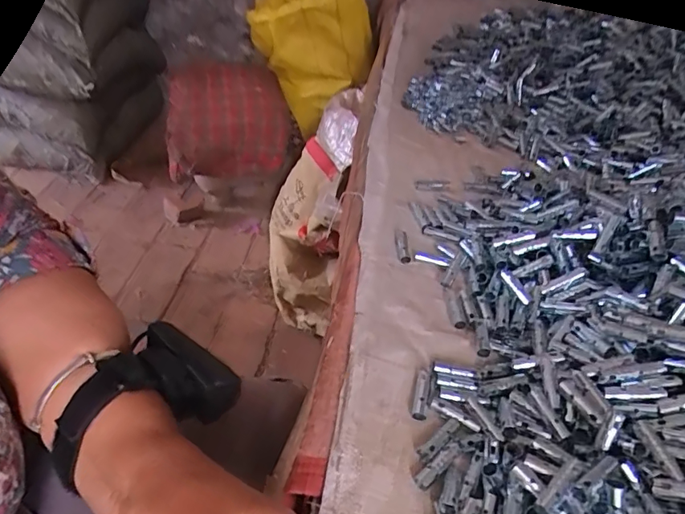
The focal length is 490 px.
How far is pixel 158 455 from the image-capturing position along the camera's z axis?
0.768 feet

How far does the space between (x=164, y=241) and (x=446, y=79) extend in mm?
712

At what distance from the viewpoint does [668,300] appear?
0.377m

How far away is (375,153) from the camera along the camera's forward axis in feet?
1.889

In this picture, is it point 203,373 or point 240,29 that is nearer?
point 203,373

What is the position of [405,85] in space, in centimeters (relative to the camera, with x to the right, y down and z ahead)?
(9.1, -24.6, 69.8)

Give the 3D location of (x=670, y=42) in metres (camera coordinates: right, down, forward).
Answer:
(0.492, -0.320, 0.727)

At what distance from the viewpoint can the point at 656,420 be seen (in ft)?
1.052

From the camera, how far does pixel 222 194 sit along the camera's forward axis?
3.766 ft

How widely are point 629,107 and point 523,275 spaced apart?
1.176 feet

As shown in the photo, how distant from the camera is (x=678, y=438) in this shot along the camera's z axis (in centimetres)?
30.5

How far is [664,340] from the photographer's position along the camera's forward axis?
357 mm

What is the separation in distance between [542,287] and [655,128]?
1.294ft

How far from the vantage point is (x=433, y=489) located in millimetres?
324

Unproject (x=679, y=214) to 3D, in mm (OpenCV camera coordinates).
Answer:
(293, -37, 422)

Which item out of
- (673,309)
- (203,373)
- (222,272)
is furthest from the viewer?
(222,272)

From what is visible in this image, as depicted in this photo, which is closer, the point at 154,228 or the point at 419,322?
the point at 419,322

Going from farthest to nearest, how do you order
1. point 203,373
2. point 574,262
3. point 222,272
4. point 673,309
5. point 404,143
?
point 222,272, point 404,143, point 574,262, point 673,309, point 203,373

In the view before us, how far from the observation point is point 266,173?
110.1 centimetres

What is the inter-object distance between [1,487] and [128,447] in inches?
2.78

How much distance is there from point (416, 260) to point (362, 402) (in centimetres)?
17.0

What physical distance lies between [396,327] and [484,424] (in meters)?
0.107

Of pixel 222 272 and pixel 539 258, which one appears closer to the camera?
pixel 539 258
